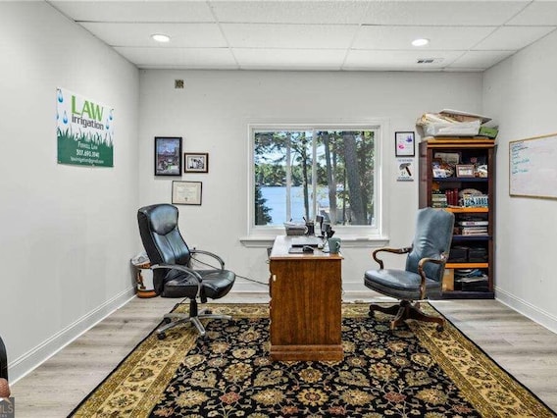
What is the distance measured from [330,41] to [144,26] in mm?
1687

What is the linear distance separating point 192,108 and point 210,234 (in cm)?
153

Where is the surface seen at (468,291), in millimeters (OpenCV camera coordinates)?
(2165, 947, 4421)

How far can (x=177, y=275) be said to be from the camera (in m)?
3.35

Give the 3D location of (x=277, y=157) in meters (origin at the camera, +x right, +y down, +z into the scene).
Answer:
(-0.02, -0.64, 4.75)

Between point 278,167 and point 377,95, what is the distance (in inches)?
57.6

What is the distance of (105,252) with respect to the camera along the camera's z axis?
3.69 meters

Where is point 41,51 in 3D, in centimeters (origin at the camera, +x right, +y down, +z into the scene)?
(-173, -115, 272)

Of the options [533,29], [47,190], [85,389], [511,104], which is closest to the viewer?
[85,389]

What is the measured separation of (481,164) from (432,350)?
250 cm

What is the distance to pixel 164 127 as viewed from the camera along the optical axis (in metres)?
4.53

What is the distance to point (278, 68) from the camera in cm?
445

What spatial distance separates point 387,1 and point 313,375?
2.73 m

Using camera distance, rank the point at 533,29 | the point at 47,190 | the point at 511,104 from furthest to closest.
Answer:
the point at 511,104
the point at 533,29
the point at 47,190

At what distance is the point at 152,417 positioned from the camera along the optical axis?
2089 millimetres

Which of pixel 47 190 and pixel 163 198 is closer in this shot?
pixel 47 190

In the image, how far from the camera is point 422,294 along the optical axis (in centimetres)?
327

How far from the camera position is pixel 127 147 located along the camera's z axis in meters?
4.21

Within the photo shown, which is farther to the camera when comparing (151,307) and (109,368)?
(151,307)

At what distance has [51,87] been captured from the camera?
2.84 metres

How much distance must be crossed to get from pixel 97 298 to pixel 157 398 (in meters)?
1.62

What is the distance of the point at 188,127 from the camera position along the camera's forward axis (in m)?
4.54

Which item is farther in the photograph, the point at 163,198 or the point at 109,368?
the point at 163,198
